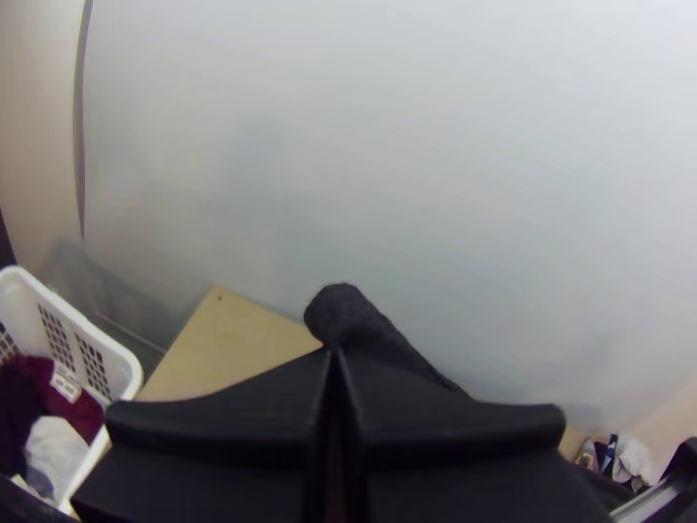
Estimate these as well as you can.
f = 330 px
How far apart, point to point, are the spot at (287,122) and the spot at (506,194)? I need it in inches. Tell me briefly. Roughly 12.6 inches.
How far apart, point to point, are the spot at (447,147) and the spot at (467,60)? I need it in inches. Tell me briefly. Roughly 4.7 inches.
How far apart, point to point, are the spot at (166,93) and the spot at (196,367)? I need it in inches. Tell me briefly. Roughly 17.2 inches.
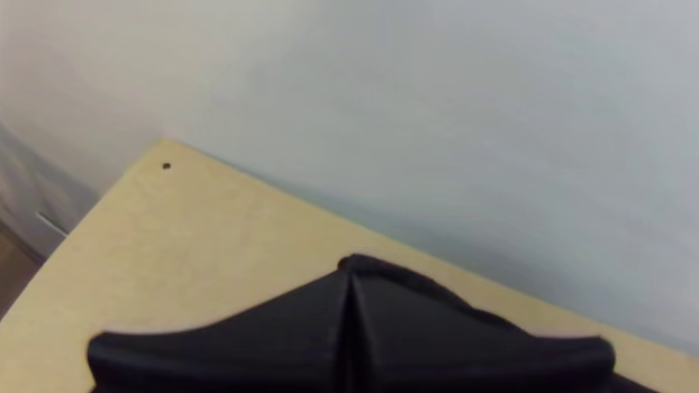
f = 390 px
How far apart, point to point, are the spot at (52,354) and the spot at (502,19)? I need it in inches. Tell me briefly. Roughly 12.7 inches.
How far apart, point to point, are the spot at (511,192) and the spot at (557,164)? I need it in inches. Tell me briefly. Roughly 1.6 inches.
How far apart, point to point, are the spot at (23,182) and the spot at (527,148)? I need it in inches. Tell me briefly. Roughly 29.6 inches.
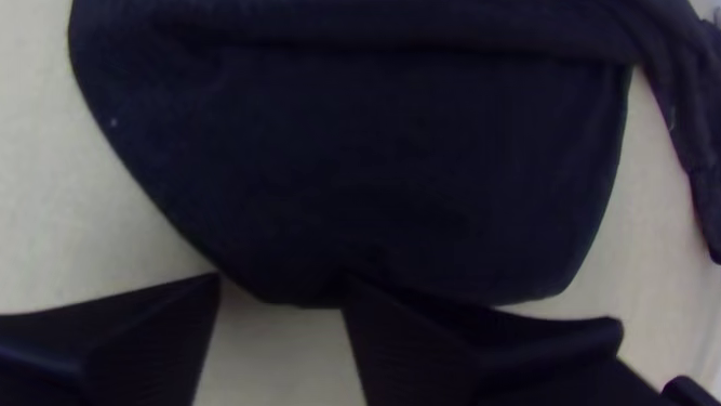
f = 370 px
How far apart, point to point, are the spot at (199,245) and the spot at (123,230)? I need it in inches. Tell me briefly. Roughly 1.0 inches.
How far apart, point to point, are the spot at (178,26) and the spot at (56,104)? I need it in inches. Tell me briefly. Roughly 2.0 inches.
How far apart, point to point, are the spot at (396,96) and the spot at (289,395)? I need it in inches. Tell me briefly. Roughly 4.5 inches.
